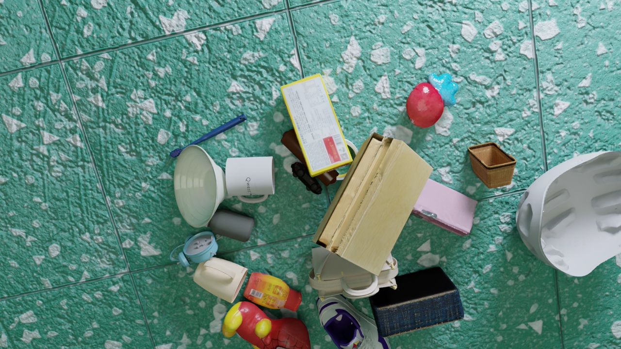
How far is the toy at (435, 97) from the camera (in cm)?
95.3
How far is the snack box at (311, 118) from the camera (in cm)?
93.6
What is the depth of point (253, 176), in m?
0.941
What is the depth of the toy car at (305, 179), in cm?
99.5
